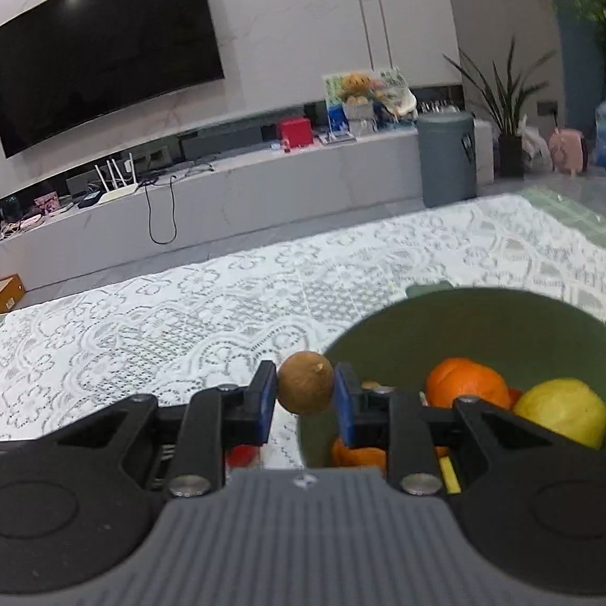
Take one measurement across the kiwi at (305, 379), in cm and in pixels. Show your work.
Physical size ≈ 2.4 cm
Edge pixels: (305, 415), (306, 351)
Apparent size = √((306 − 305)² + (415 − 351)²) = 64 px
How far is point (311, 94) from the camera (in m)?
1.773
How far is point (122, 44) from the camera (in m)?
1.439
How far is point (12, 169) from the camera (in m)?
1.668
